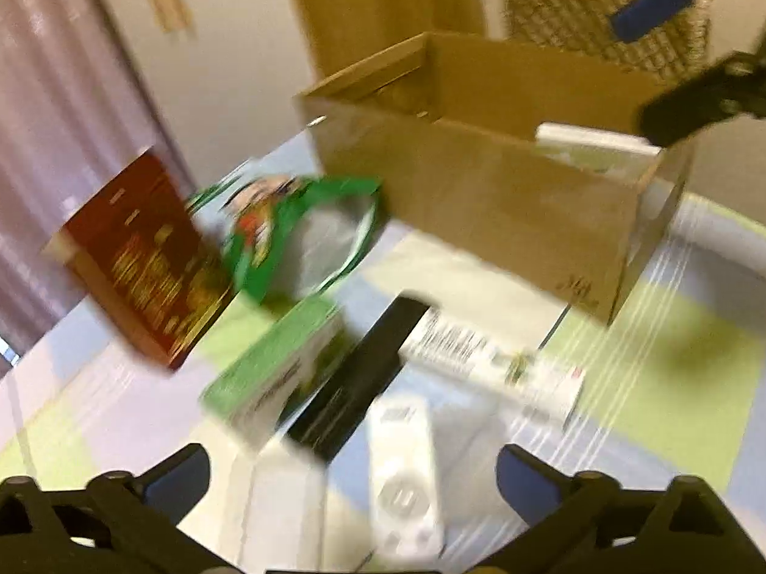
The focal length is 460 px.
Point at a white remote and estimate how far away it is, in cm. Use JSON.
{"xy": [407, 520], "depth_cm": 24.3}
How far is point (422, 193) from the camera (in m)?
0.359
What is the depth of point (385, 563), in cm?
23.3
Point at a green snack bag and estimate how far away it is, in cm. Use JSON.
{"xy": [298, 234], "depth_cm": 35.5}
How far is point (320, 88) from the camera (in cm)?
39.3
